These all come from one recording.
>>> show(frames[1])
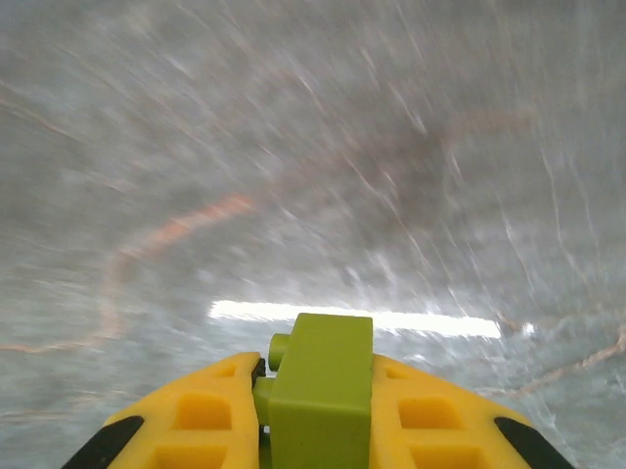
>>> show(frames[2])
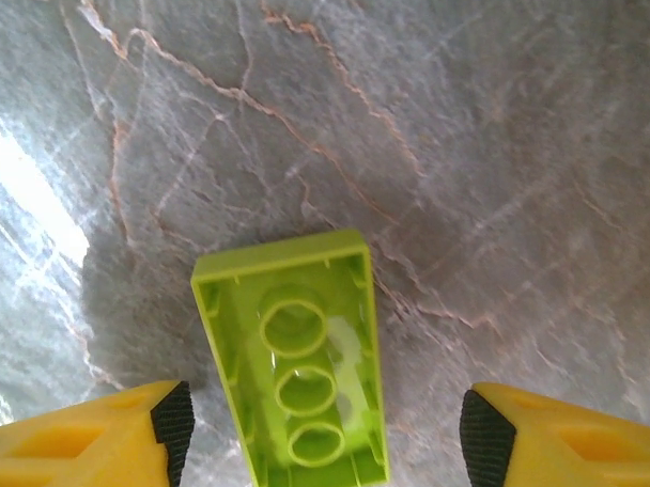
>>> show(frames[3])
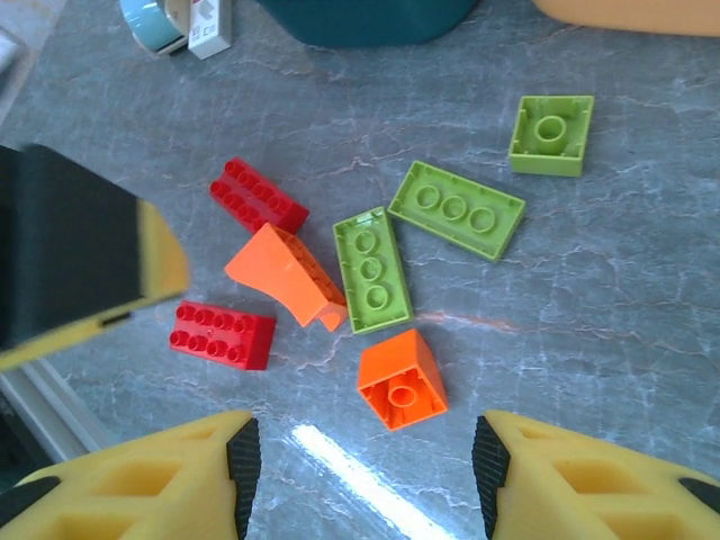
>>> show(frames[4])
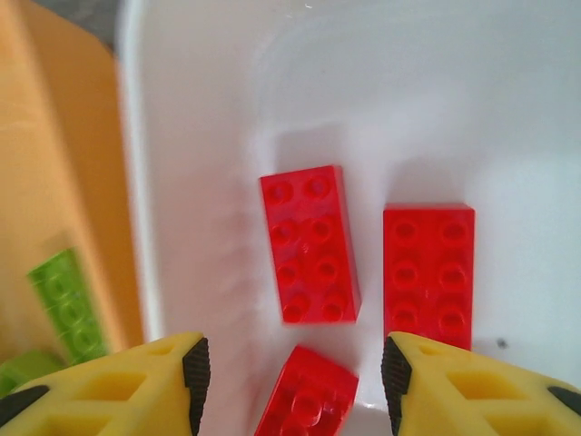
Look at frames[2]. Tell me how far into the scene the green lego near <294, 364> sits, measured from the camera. Approximately 8.6cm.
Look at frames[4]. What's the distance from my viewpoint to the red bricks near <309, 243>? Approximately 14.1cm.
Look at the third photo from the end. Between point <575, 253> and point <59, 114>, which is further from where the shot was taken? Point <575, 253>.
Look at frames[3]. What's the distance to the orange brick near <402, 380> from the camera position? Approximately 20.5cm.
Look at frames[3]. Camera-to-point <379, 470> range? Approximately 22.2cm.
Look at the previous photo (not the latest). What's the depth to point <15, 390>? Approximately 36.1cm.
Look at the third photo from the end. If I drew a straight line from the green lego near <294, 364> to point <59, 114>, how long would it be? Approximately 6.3cm.
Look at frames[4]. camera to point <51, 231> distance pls Approximately 20.4cm.
